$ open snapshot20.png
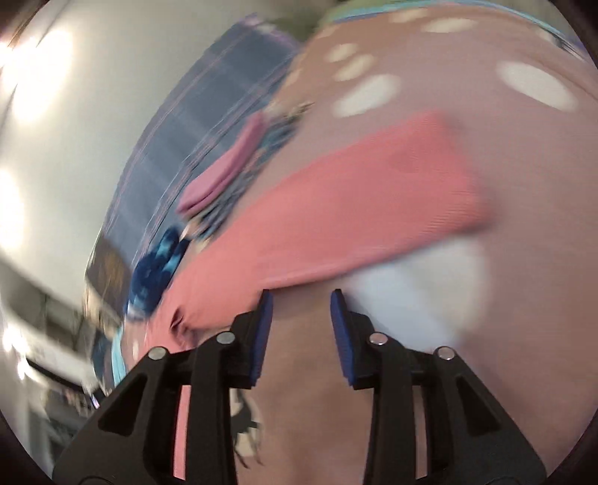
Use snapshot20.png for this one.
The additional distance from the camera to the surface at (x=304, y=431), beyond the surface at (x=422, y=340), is 0.021m.
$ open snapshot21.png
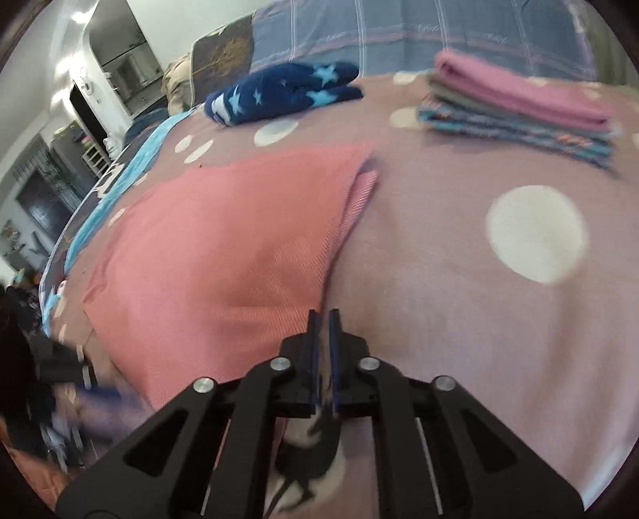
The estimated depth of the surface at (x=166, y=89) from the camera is 1.092m.
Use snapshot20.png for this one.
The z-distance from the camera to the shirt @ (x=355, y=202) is 0.152m.
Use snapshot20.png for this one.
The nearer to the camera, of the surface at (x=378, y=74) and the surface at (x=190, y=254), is the surface at (x=378, y=74).
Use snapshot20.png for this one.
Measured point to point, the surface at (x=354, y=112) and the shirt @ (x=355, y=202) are 0.110m apart.
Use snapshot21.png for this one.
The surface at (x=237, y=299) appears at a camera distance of 0.155m.
